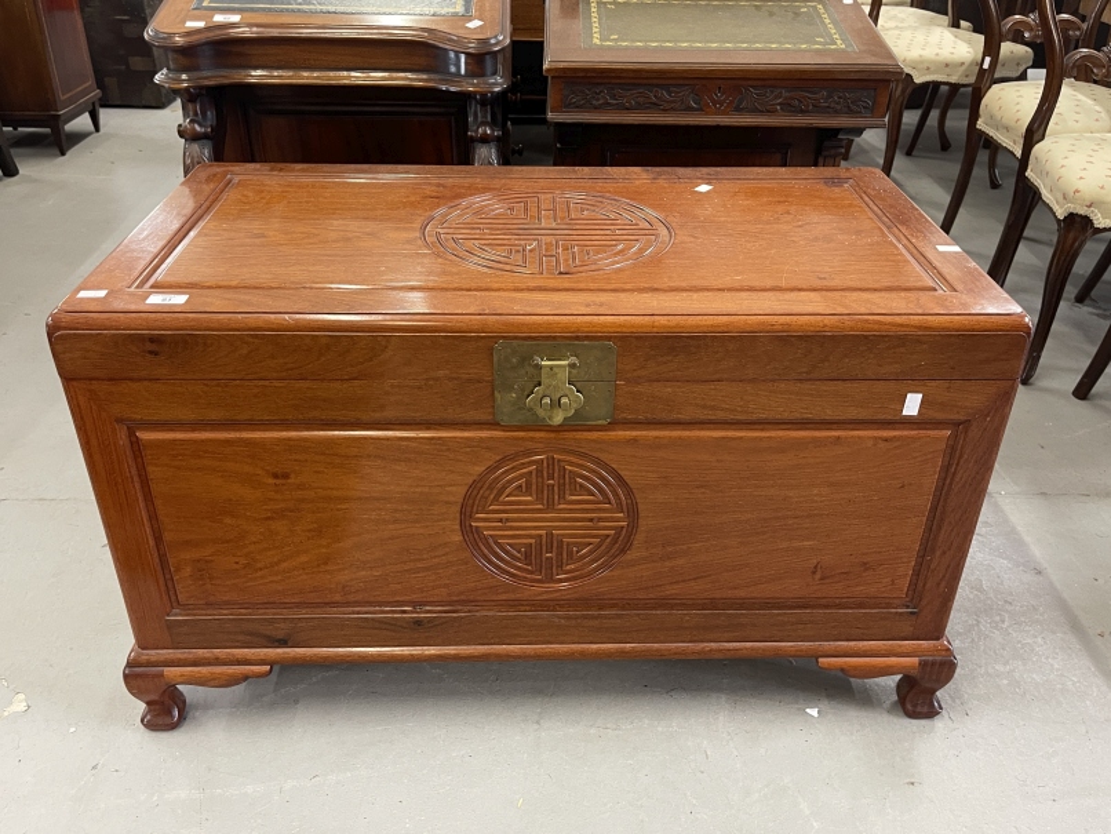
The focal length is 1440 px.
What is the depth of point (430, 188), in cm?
183.5
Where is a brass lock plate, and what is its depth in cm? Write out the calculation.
Pixel: (554, 382)
Endpoints: (494, 385), (616, 381)
Size in pixels = √((616 - 494)² + (385 - 381)²) = 122 px
Real size ≈ 13.2 cm
Distance = focal length · real size / size in pixels = 1440 · 13.2 / 122 = 155.8 cm
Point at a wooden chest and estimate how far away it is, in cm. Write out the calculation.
Pixel: (538, 419)
Endpoints: (76, 419), (1006, 412)
Size in pixels = √((1006 - 76)² + (419 - 412)²) = 930 px
Real size ≈ 104.8 cm
Distance = focal length · real size / size in pixels = 1440 · 104.8 / 930 = 162.3 cm
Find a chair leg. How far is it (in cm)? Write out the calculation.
Pixel: (1056, 283)
Endpoints: (1023, 383), (1079, 214)
Size in pixels = √((1079 - 1023)² + (383 - 214)²) = 178 px
Real size ≈ 29.9 cm
Distance = focal length · real size / size in pixels = 1440 · 29.9 / 178 = 241.9 cm
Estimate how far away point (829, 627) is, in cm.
171.9
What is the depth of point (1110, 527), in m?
2.157
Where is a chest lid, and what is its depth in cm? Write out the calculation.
Pixel: (538, 254)
Endpoints: (69, 295), (1013, 302)
Size in pixels = √((1013 - 69)² + (302 - 295)²) = 944 px
Real size ≈ 108.4 cm
Distance = focal length · real size / size in pixels = 1440 · 108.4 / 944 = 165.4 cm
